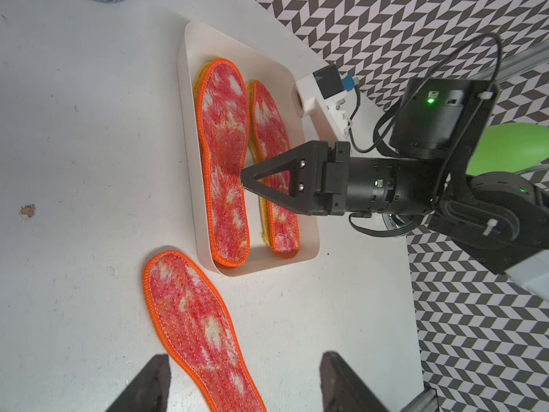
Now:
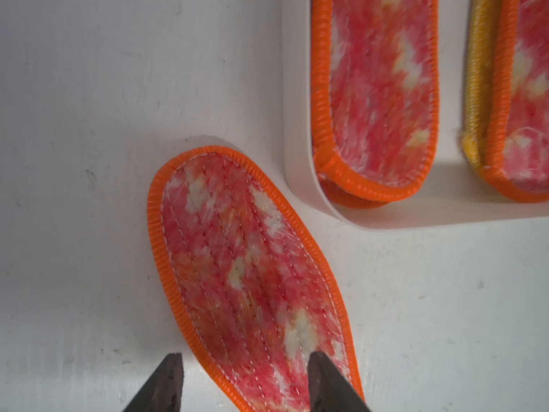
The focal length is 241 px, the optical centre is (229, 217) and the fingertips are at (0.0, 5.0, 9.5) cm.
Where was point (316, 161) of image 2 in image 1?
[211, 254]
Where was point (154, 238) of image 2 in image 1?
[146, 294]
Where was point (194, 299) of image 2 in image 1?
[165, 319]
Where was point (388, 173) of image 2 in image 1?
[235, 257]
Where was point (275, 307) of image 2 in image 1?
[200, 317]
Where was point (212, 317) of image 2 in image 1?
[173, 327]
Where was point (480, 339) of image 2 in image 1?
[286, 319]
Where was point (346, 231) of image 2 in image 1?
[225, 279]
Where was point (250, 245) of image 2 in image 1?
[187, 291]
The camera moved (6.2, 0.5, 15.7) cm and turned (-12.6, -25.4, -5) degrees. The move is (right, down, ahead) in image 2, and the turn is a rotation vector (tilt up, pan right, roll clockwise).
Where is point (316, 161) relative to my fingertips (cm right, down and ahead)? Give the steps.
Match in image 1: (211, 254)
Lens distortion: small, but non-square pixels can throw off triangulation
Estimated depth ~ 10.4 cm
Right of the camera = (x - centre x) * depth / focal length = (316 - 229) * 10.4 / 241 = 3.8 cm
Down from the camera = (y - centre y) * depth / focal length = (161 - 217) * 10.4 / 241 = -2.4 cm
From the fingertips = (right, down, depth) - fingertips = (3.8, -2.4, 10.4) - (0.0, 5.0, 9.5) = (3.8, -7.4, 0.9) cm
Between the fingers? no
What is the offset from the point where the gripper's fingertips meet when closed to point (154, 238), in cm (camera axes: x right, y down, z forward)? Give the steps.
Match in image 1: (146, 294)
Lens distortion: small
With the camera's turn undone = (146, 294) rotated by (12.6, 25.4, 5) degrees = (254, 233)
Shift in x = 254 - 154 = 100 px
Pixels from centre = 254 - 229 = 25 px
Depth = (focal length * move right - pixels from centre * move ahead) / shift = (241 * 6.2 - 25 * 15.7) / 100 = (1494.2 - 392.5) / 100 = 1101.7 / 100 = 11.0 cm
Right of the camera = (x - centre x) * depth / focal length = (154 - 229) * 11.0 / 241 = -3.4 cm
Down from the camera = (y - centre y) * depth / focal length = (238 - 217) * 11.0 / 241 = 1.0 cm
From the fingertips = (right, down, depth) - fingertips = (-3.4, 1.0, 11.0) - (0.0, 5.0, 9.5) = (-3.4, -4.0, 1.5) cm
Between the fingers? no
